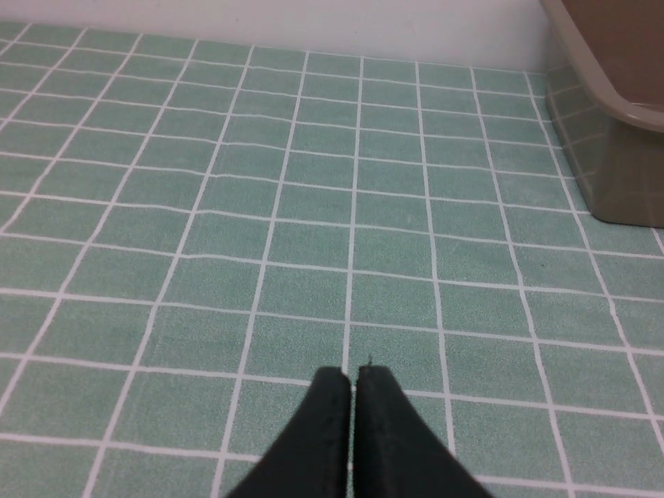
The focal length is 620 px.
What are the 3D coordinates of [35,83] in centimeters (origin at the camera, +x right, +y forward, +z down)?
(-22.1, 47.4, -12.4)

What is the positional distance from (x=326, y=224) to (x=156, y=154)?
129mm

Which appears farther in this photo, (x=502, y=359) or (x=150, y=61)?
(x=150, y=61)

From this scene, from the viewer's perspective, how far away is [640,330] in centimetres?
33.4

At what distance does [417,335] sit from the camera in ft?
1.041

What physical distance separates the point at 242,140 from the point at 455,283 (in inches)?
7.42

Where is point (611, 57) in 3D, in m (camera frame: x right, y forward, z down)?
(0.224, 0.503, -0.154)

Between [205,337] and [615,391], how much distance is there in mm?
200

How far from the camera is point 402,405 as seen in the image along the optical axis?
97mm

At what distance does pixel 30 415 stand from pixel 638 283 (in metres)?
0.325

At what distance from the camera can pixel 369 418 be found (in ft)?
0.308

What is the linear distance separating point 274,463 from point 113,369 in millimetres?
225

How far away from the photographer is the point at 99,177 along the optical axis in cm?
39.3

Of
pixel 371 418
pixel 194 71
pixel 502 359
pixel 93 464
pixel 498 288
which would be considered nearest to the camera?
pixel 371 418

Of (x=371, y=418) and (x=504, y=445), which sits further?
(x=504, y=445)

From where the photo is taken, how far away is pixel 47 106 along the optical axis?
17.79 inches

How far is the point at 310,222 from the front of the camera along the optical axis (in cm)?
37.9

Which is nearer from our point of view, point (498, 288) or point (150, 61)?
point (498, 288)

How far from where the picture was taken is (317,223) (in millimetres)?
379

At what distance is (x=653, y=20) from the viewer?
0.487 meters

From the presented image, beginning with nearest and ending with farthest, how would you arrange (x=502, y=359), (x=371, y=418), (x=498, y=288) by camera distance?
(x=371, y=418), (x=502, y=359), (x=498, y=288)

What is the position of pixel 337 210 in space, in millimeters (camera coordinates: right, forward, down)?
(4, 391, -24)

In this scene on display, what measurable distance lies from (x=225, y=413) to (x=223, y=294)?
74mm
